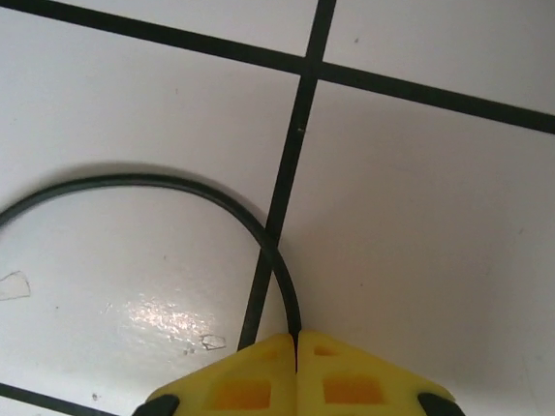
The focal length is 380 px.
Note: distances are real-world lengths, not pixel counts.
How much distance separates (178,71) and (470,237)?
3.03 inches

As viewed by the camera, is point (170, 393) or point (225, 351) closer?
point (170, 393)

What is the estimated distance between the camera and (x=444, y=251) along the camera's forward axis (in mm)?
88

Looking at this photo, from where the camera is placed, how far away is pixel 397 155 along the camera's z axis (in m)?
0.086

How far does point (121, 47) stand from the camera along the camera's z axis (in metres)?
0.089

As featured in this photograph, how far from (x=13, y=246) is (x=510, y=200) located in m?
0.122

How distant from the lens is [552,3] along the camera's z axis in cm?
7.8

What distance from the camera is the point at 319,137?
8.7cm

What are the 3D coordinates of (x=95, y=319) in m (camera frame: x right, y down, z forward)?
(-0.047, 0.029, 0.099)

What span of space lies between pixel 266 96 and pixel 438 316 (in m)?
0.066

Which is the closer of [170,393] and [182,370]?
[170,393]

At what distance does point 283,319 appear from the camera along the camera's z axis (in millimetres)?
94

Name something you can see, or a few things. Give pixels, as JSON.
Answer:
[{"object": "black cable", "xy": [170, 184]}]

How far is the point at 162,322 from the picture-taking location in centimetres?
9.7

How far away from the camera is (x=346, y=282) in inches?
3.58

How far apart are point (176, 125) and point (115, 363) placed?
64 mm

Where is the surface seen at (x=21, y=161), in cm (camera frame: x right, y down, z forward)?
(-6.3, -1.2, 9.5)
